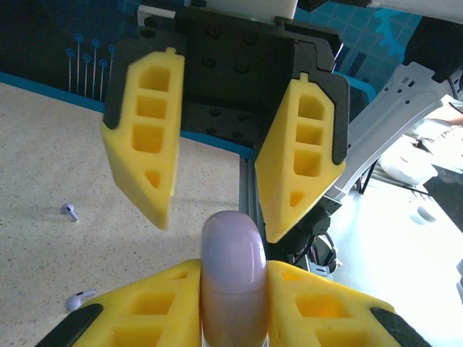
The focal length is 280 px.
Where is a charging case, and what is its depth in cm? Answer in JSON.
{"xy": [233, 267], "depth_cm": 7.6}
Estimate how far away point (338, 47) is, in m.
0.135
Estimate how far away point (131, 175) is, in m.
0.094
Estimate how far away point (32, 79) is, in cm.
66.7
